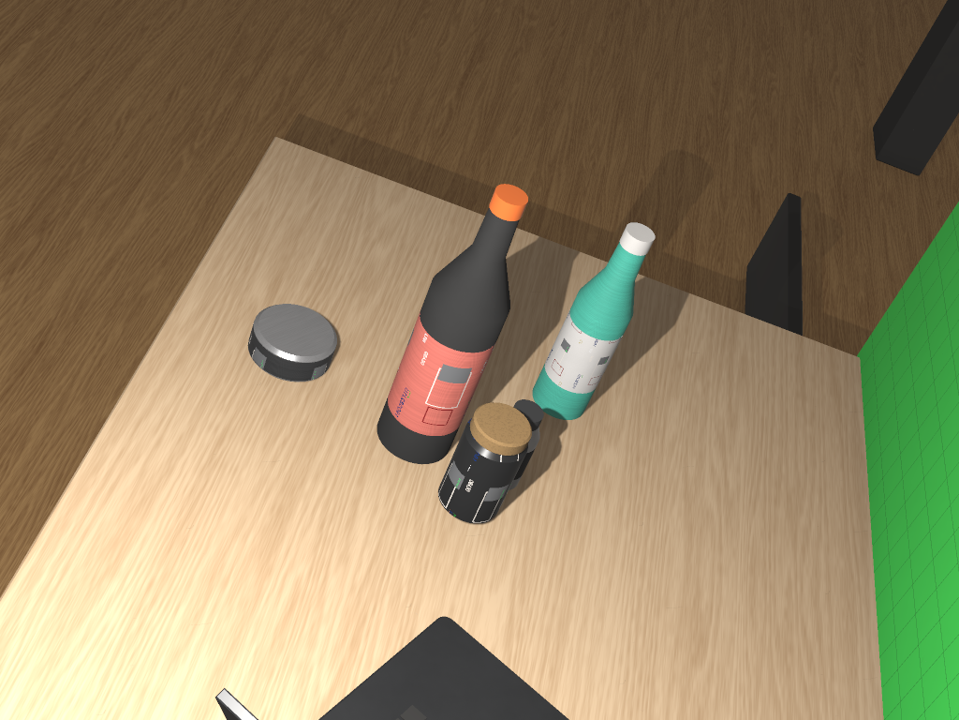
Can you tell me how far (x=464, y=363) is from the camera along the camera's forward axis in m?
1.280

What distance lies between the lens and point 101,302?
243.7 cm

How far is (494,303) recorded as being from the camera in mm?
1248

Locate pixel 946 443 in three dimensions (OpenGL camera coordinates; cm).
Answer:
(46.4, -8.3, -139.7)

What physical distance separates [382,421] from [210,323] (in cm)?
20.9

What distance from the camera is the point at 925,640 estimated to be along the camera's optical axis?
1283 millimetres

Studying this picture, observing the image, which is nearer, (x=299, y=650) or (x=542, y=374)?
(x=299, y=650)

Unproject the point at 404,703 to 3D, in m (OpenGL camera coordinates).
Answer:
(-0.061, -0.278, -1.139)

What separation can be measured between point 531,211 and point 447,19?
796 millimetres

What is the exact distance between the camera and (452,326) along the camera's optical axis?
4.111 ft

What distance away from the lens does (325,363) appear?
4.575ft

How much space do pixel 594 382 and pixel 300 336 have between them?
1.004ft

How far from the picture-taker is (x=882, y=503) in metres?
1.502

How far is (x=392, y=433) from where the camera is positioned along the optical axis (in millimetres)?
1351

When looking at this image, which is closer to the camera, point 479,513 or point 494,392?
point 479,513

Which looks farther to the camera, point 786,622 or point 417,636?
point 786,622

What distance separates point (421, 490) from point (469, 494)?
0.205 ft

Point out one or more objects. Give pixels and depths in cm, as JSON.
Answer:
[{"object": "bottle", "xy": [452, 339], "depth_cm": 126.1}, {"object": "jar", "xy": [485, 462], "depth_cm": 126.8}]
